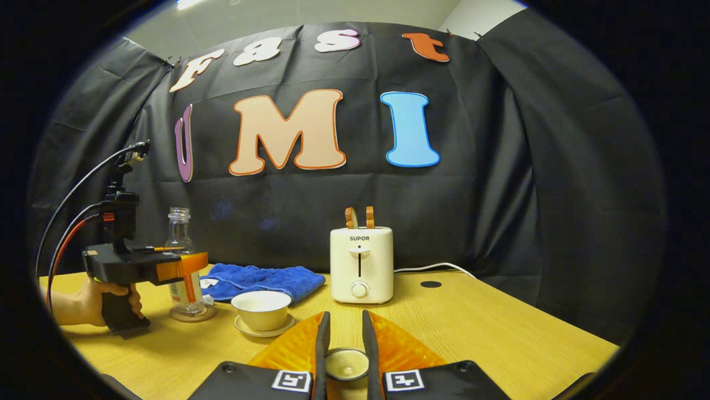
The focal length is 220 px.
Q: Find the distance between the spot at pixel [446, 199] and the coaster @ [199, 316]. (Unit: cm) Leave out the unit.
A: 69.4
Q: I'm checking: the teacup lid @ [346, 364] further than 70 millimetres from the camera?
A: yes
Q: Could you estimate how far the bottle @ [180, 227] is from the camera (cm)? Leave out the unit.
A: 27.0
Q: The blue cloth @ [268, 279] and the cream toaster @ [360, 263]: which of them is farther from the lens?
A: blue cloth
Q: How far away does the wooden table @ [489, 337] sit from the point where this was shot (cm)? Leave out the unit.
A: 19.7
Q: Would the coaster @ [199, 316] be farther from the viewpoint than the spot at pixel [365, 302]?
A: no
